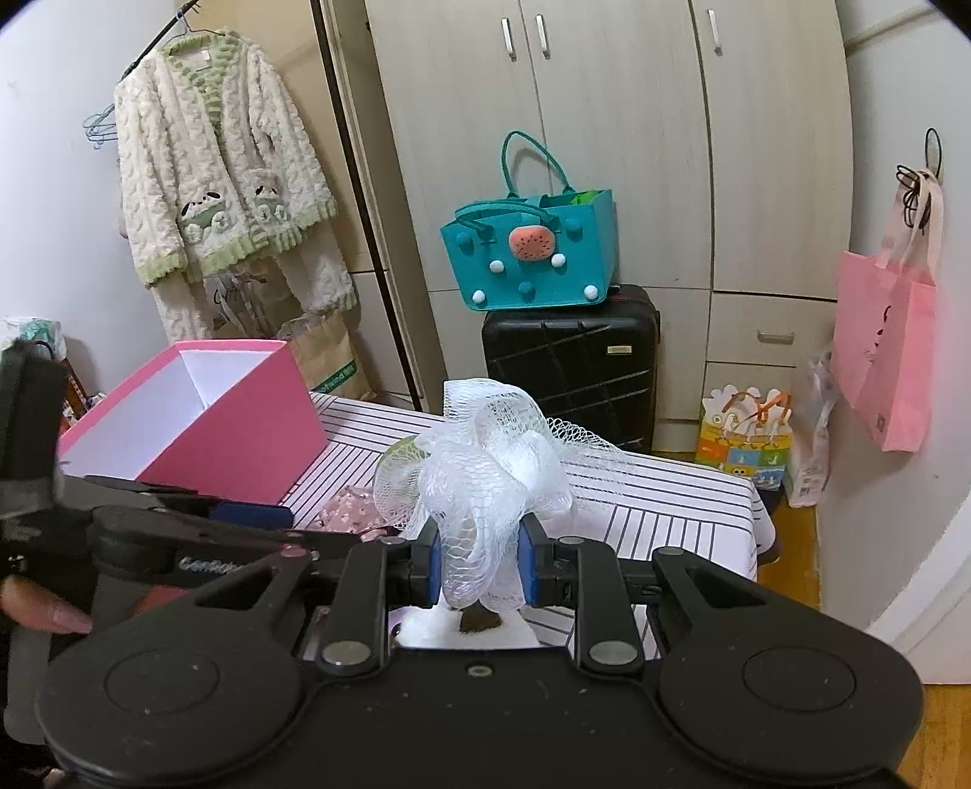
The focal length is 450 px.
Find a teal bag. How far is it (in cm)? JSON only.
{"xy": [547, 250], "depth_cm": 74.8}
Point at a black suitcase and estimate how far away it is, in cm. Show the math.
Pixel: (584, 363)
Edges: (485, 358), (657, 370)
Size in pixels = √((657 − 485)² + (370 − 358)²) = 172 px
Actual size ≈ 34.0 cm
Depth = focal length × actual size / size in pixels = 450 × 34.0 / 172 = 89.0 cm
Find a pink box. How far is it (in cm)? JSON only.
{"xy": [217, 417], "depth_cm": 28.0}
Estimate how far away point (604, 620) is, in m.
0.070
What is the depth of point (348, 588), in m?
0.081
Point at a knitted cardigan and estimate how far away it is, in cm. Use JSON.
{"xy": [220, 168], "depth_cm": 79.3}
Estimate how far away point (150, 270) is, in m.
0.738
